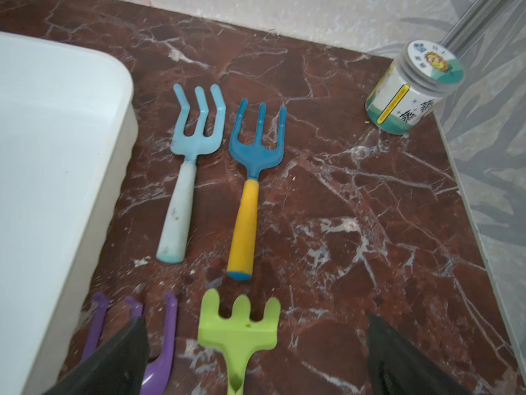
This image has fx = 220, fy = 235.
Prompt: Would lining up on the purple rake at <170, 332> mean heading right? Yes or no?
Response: no

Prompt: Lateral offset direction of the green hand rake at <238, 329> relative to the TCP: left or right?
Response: left

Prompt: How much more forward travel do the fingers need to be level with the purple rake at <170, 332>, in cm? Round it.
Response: 6 centimeters

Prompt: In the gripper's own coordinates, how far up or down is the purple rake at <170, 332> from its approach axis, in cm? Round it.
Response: 10 centimeters down

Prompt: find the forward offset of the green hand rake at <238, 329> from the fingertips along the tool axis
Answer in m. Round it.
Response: 0.07 meters

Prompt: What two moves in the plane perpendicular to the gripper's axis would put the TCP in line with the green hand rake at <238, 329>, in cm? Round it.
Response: 2 centimeters to the left, 10 centimeters down

